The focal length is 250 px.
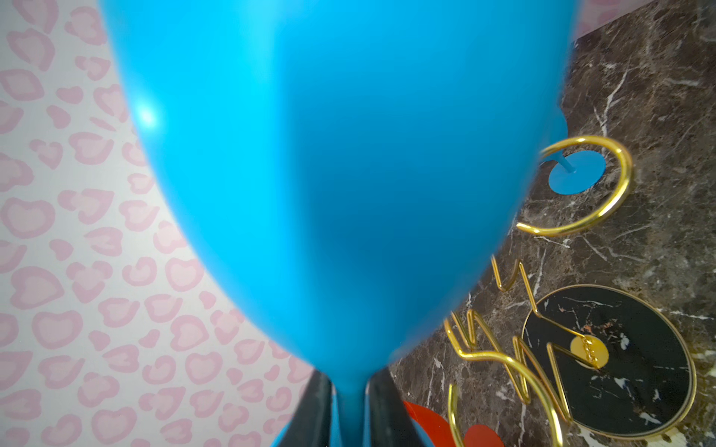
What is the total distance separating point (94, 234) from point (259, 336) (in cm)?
37.6

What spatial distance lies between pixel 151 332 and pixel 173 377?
0.103 metres

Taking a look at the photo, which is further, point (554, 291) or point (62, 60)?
point (62, 60)

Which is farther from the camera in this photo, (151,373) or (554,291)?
(151,373)

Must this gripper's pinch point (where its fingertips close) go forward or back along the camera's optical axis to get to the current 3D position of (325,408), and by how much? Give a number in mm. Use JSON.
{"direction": "back", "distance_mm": 32}

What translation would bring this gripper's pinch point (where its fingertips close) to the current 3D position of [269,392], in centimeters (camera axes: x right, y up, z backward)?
(-18.7, -32.7, -50.3)

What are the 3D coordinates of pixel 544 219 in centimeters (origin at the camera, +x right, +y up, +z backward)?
(33.5, 0.5, -42.7)

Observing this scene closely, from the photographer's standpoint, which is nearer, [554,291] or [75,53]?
[554,291]

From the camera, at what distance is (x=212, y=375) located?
55.7 centimetres

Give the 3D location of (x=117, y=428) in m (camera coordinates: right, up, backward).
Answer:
(-0.467, -0.389, -0.506)

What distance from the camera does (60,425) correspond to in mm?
477

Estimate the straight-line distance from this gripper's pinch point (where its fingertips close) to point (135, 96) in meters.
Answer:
0.098

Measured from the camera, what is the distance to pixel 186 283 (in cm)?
53.5

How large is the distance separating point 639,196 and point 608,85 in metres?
0.213

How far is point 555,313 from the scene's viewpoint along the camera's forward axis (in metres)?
0.344

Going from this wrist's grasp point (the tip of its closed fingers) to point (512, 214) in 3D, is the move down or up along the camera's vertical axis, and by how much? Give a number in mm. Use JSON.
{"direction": "up", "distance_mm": 53}

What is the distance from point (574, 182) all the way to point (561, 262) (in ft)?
0.419

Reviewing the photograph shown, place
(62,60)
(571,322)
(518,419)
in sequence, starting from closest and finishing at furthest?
(571,322)
(518,419)
(62,60)

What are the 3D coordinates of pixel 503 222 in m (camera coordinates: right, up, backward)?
(0.042, 0.000, -0.067)

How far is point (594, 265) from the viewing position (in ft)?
1.129

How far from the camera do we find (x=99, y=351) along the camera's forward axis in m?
0.493

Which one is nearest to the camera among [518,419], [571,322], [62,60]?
[571,322]

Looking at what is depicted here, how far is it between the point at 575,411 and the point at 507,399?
94 mm

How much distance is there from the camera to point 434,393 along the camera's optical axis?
480 millimetres

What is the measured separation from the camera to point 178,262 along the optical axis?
1.734ft

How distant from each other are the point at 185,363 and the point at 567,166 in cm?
81.0

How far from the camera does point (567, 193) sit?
41.0 centimetres
